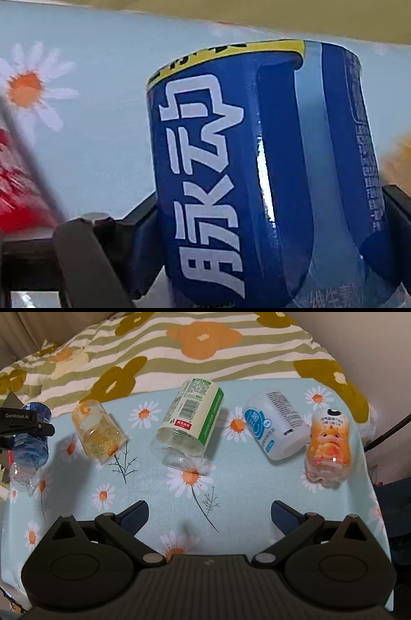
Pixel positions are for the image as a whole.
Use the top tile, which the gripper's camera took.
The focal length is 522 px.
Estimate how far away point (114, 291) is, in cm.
7.5
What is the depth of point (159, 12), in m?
0.459
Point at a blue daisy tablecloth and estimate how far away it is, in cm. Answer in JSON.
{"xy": [123, 32], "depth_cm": 25.5}
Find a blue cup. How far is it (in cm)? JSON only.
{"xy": [262, 188], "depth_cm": 10.8}
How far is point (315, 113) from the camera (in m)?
0.117
